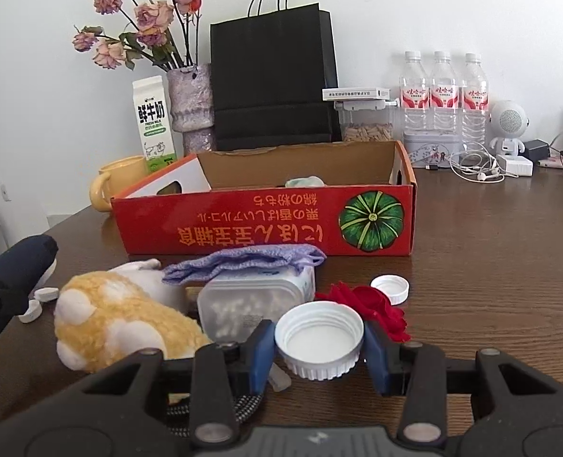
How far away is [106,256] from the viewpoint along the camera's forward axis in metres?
0.413

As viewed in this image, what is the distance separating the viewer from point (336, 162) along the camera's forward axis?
0.523m

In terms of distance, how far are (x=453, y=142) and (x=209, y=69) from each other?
0.528m

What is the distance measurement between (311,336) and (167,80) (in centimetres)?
81.0

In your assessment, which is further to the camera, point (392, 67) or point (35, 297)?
point (392, 67)

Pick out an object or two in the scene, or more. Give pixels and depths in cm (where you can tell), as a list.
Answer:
- small white cap (389, 288)
- clear plastic container (251, 301)
- plush paw (138, 337): 15.4 cm
- small robot speaker (509, 129): 58.3 cm
- purple cloth (242, 260): 21.9 cm
- red fabric flower (371, 304)

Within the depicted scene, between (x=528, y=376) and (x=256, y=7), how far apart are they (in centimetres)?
85.2

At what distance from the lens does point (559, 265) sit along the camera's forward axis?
26.1 cm

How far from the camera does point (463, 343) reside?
0.668 feet

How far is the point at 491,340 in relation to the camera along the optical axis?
20.0 centimetres

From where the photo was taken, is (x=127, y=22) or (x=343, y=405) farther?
(x=127, y=22)

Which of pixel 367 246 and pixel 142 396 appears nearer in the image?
pixel 142 396

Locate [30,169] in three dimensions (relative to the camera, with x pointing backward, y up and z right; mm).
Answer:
(-1214, 257, -1074)

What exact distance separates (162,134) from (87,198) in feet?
1.922

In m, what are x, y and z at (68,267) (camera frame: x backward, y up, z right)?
(-0.398, -0.046, -0.277)

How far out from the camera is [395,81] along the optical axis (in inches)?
27.04

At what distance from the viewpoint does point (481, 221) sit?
1.216 feet

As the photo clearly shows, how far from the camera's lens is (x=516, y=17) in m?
0.529
